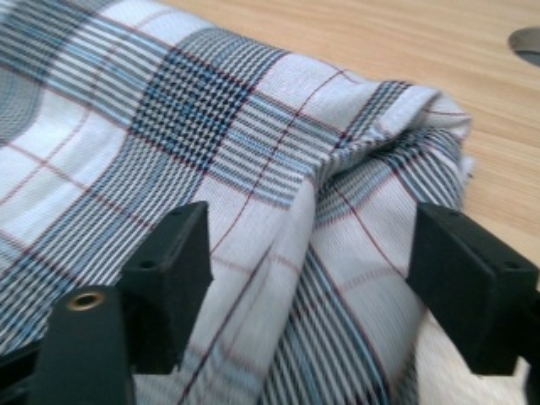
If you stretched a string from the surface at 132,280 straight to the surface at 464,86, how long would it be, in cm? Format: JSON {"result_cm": 20.5}
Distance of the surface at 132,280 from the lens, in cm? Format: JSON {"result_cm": 6.5}
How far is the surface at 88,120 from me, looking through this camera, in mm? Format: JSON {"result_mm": 185}
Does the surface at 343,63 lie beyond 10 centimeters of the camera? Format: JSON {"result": true}
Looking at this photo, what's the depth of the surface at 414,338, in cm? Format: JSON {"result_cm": 11.6}
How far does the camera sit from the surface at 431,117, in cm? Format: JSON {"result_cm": 15.2}
